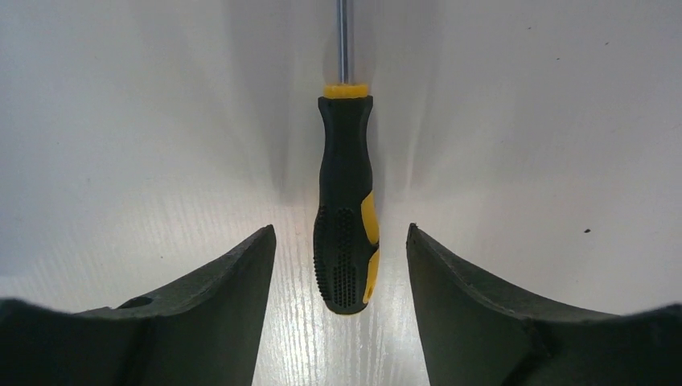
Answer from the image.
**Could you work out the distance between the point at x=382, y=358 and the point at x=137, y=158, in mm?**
174 millimetres.

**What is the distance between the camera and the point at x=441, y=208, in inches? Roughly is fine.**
6 inches.

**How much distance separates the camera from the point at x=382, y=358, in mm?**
212 millimetres.

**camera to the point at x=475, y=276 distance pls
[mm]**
91 millimetres.

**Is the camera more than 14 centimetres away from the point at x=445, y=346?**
No.

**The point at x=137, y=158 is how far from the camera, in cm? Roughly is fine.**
15 centimetres.

